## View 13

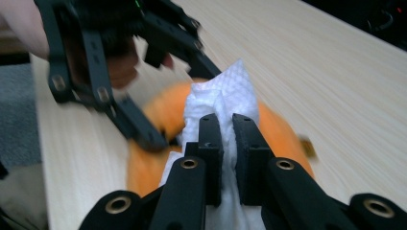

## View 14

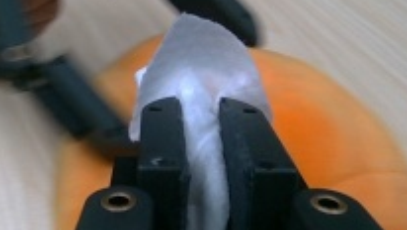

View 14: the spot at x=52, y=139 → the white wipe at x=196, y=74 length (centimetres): 14.4
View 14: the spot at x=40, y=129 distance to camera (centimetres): 23.5
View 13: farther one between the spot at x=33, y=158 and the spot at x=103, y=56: spot at x=33, y=158
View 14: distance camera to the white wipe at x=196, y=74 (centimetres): 11.7
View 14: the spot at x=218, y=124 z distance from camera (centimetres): 9.8
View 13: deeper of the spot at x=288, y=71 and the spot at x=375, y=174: spot at x=288, y=71
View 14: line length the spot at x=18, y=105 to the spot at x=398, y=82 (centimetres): 22.9
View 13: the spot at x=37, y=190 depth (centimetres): 26.2
